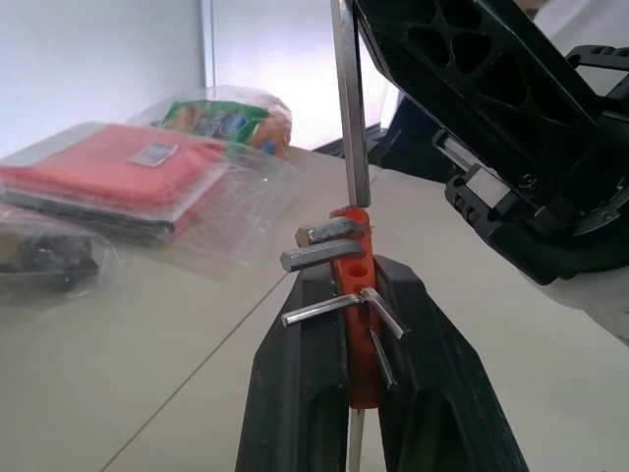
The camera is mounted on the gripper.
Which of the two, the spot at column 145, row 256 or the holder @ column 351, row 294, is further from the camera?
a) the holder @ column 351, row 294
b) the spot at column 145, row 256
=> b
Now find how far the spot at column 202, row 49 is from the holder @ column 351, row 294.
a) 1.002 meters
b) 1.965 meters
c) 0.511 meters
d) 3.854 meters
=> a
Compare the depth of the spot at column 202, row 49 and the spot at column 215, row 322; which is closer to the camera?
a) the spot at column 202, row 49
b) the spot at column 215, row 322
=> b
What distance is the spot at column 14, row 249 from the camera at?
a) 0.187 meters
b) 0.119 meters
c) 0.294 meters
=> c
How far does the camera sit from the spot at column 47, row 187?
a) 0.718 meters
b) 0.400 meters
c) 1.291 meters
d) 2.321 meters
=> b
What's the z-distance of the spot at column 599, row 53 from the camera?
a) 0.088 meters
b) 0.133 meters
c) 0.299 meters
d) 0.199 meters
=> a
